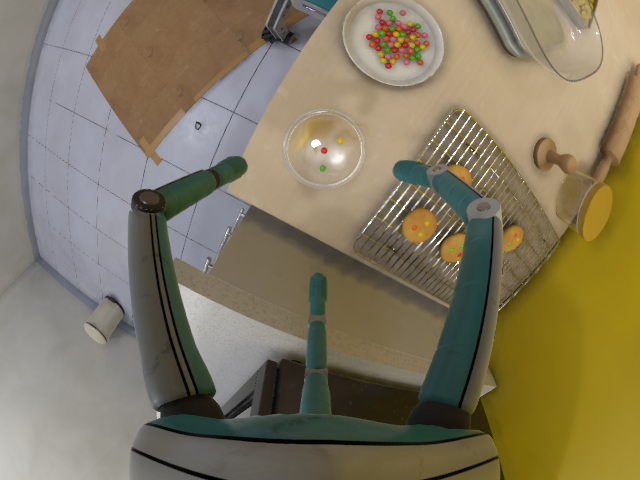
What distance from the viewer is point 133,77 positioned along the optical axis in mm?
773

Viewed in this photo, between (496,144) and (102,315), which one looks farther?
(102,315)

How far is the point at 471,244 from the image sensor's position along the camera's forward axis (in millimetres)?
69

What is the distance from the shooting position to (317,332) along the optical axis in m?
0.167

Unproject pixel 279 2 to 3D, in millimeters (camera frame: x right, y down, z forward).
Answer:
(-120, -704, 477)

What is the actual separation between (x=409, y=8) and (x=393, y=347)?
1.476ft

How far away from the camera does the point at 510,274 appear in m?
0.404

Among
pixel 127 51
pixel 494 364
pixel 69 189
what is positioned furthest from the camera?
pixel 69 189

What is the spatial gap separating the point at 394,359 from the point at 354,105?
1.082 feet

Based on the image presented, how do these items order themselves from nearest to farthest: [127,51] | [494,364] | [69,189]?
[494,364] < [127,51] < [69,189]

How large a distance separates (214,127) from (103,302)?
182.0 centimetres

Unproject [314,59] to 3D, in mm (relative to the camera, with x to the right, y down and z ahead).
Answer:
(-7, -216, 239)

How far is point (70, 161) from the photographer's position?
956 mm

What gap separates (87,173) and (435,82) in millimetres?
1802

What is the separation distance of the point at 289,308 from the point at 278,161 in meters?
0.185

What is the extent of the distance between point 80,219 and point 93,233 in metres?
0.163

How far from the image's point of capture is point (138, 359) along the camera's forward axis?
5.165ft

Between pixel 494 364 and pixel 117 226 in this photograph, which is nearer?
pixel 494 364

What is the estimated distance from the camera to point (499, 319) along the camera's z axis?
44.7 centimetres

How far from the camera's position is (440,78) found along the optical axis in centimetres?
24.2

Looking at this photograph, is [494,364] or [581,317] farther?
[494,364]

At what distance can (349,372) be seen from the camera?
28.1 cm

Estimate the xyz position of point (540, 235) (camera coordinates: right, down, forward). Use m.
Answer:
(0.439, -0.009, 0.349)
